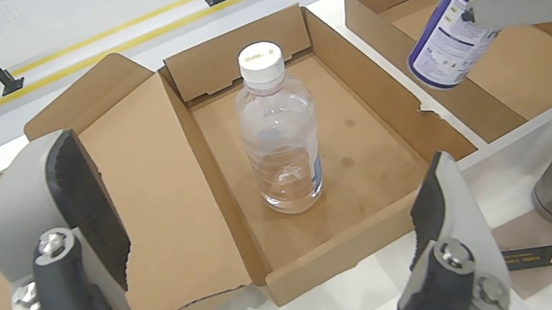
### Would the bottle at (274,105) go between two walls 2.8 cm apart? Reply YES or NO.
NO

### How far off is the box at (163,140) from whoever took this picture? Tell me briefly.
The box at (163,140) sits about 37.4 cm away.

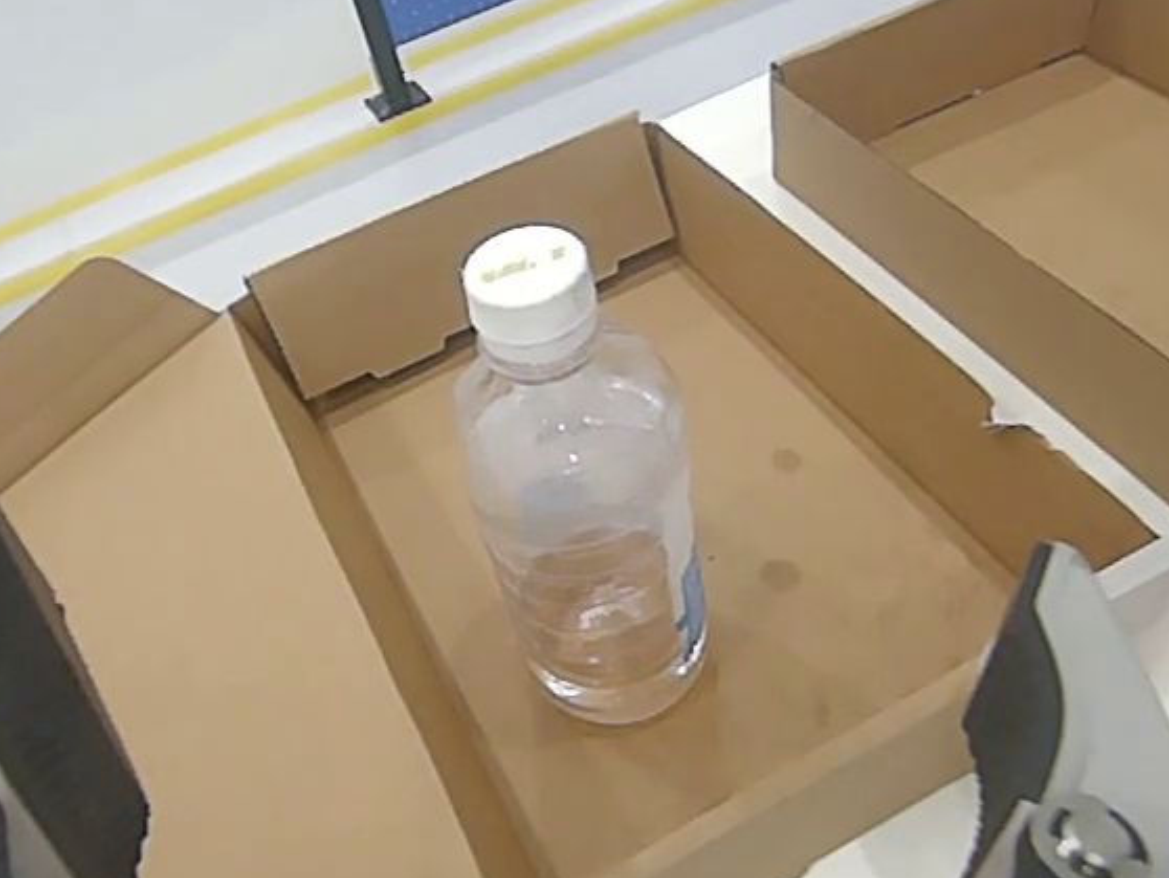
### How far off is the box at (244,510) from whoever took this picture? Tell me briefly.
The box at (244,510) sits about 37.4 cm away.

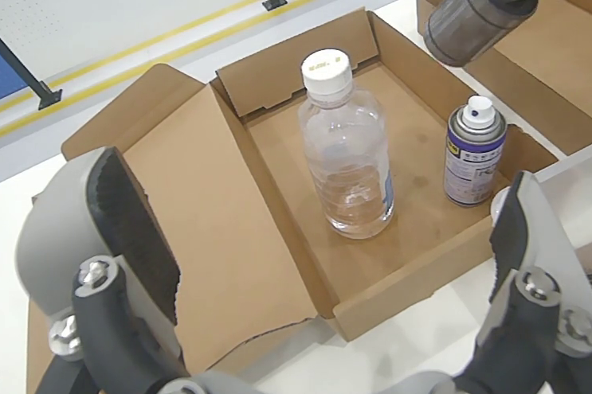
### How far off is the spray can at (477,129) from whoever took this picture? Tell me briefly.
The spray can at (477,129) sits about 28.1 cm away.

